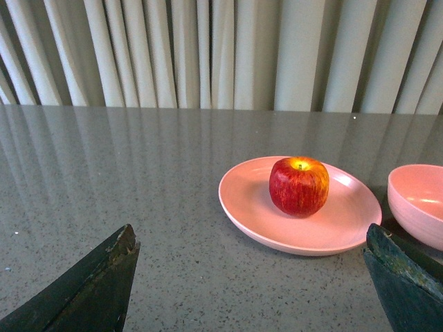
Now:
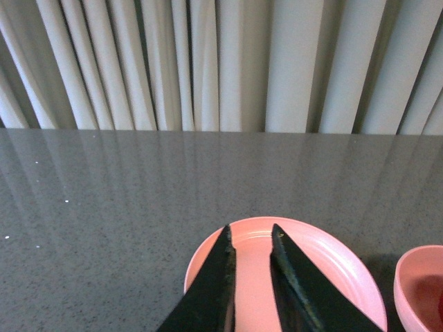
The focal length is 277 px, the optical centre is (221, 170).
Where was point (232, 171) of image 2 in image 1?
[248, 136]
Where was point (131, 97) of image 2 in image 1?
[156, 78]
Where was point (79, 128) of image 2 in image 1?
[108, 105]
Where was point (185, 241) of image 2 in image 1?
[213, 176]
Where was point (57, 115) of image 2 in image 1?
[89, 97]
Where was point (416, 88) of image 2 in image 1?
[407, 71]
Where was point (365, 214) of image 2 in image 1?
[364, 163]
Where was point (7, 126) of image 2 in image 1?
[43, 104]
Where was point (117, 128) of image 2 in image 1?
[142, 105]
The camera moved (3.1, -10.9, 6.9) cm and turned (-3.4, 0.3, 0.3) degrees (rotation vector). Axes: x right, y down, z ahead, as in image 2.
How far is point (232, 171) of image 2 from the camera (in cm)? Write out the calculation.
In image 1: (248, 136)
Lens distortion: small
Corrected for the turn = (248, 136) rotated by (3.4, -0.3, -0.3) degrees = (247, 119)
Disparity in y = 119 - 171 = -52 px
Pixels from centre = 119 - 170 = -51 px
Depth = (focal length * move down - pixels from centre * move ahead) / disparity = (277 * (-10.9) - (-51) * 6.9) / (-52) = (-3019.3 - (-351.9)) / (-52) = -2667.4 / (-52) = 51.3 cm
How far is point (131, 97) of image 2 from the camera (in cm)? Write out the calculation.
In image 1: (156, 78)
Lens distortion: small
Corrected for the turn = (156, 78) rotated by (3.4, -0.3, -0.3) degrees = (152, 60)
Disparity in y = 60 - 97 = -37 px
Pixels from centre = 60 - 170 = -110 px
Depth = (focal length * move down - pixels from centre * move ahead) / disparity = (277 * (-10.9) - (-110) * 6.9) / (-37) = (-3019.3 - (-759)) / (-37) = -2260.3 / (-37) = 61.1 cm
